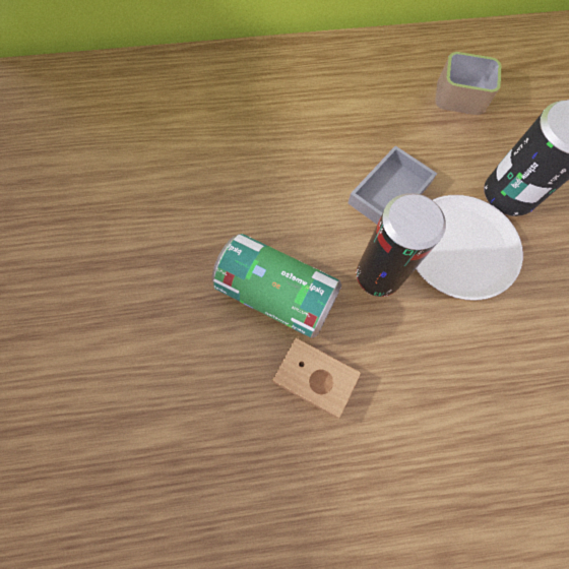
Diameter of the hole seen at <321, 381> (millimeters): 25
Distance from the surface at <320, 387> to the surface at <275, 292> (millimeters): 111
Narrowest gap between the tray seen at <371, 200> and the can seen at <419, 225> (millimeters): 31
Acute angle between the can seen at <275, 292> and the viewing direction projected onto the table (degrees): 64
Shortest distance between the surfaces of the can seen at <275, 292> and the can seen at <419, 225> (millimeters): 28
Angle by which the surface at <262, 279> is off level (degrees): 20
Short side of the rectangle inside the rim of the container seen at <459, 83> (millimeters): 52
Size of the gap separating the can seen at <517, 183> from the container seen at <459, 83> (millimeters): 93
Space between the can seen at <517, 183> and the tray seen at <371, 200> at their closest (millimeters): 64
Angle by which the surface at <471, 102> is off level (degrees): 90
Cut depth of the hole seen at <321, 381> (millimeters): 14
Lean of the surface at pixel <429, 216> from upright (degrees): 90
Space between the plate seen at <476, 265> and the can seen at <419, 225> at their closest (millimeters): 12
